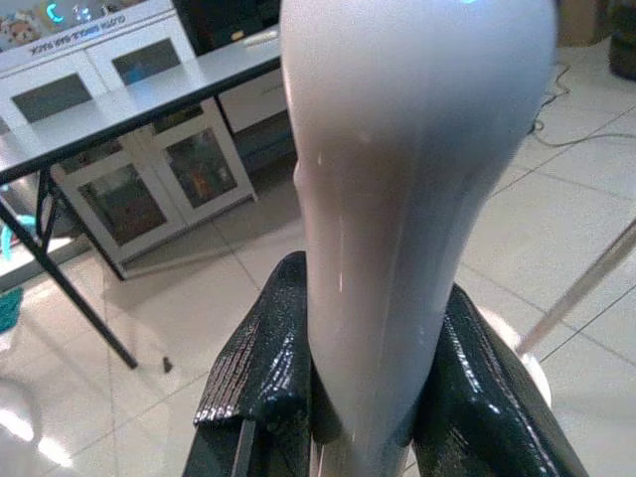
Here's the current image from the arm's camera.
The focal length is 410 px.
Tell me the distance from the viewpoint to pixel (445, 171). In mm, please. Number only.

51

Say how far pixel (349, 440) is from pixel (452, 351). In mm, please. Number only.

22

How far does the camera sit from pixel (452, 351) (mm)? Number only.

63

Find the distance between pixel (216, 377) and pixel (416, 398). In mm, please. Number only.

31

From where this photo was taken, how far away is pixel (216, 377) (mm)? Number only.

60

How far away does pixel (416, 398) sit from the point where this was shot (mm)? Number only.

64

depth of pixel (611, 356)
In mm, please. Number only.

864

